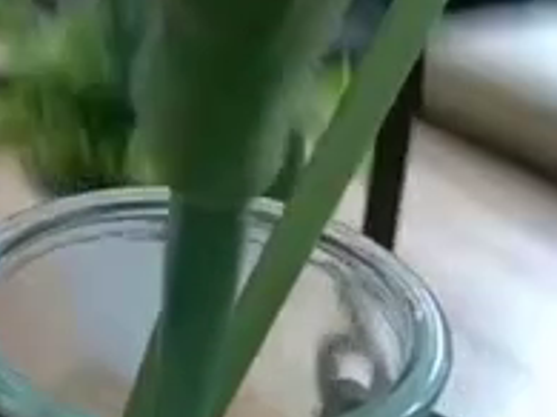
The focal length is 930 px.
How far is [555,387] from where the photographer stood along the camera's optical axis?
0.353 meters

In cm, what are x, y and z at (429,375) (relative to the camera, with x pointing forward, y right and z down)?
(8.9, 1.3, 1.5)

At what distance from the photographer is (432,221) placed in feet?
1.527

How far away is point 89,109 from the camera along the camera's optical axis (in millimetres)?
252

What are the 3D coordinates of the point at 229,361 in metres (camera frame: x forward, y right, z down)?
(0.094, -0.005, 0.015)

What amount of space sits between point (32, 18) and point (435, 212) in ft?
0.873

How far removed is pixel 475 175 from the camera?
52.2 centimetres

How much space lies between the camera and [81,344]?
0.113m

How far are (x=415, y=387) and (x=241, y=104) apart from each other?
3.1 centimetres

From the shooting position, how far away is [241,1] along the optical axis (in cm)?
7.2

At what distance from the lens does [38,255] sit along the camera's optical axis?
0.347 feet

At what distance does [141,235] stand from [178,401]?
0.085 ft

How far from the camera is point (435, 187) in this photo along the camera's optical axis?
0.501 m

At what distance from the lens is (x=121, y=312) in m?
0.114

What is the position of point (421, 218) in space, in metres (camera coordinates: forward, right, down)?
(0.467, 0.065, 0.005)
